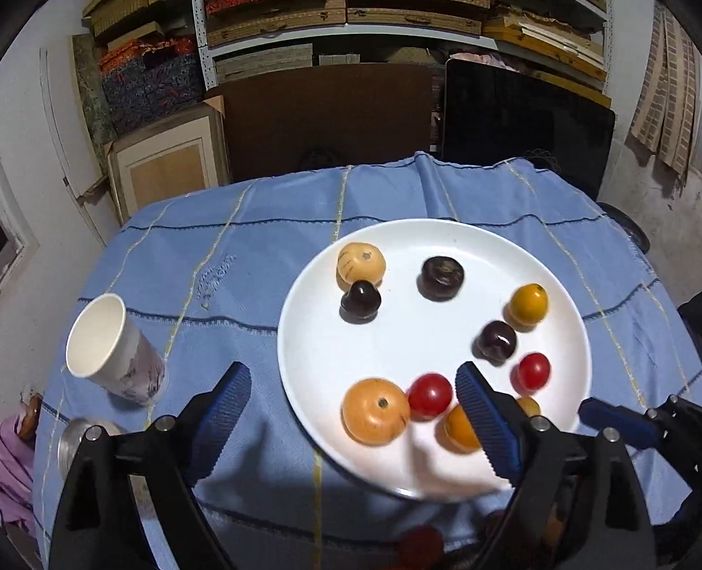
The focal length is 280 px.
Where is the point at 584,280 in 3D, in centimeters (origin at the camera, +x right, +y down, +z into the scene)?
(28.8, -0.7, 26.1)

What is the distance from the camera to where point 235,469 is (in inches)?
6.19

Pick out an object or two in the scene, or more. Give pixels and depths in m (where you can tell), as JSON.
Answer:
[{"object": "white plate", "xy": [403, 337], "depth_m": 0.225}, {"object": "paper cup", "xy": [109, 346]}, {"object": "dark round fruit", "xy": [361, 301], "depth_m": 0.218}, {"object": "tan fruit", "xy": [361, 264], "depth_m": 0.237}, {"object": "can", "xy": [68, 447]}]

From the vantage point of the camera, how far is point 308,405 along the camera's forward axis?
164 millimetres

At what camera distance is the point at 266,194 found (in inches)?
15.65

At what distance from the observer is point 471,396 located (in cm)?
9.3

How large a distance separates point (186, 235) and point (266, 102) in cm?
83.4

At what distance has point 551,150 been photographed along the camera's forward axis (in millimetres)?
930

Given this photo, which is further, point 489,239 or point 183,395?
point 489,239

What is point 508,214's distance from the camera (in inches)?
13.51

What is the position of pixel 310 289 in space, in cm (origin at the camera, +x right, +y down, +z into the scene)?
(-3.4, 0.3, 23.5)

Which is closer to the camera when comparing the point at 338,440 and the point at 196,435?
the point at 196,435

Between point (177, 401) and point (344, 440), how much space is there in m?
0.149

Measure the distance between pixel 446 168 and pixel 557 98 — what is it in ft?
3.261

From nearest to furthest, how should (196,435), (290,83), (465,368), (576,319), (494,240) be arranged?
(196,435) → (465,368) → (576,319) → (494,240) → (290,83)

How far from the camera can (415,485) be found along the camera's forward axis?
0.127 metres

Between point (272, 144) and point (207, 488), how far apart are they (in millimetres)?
1128

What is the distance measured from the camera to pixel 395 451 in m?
0.159
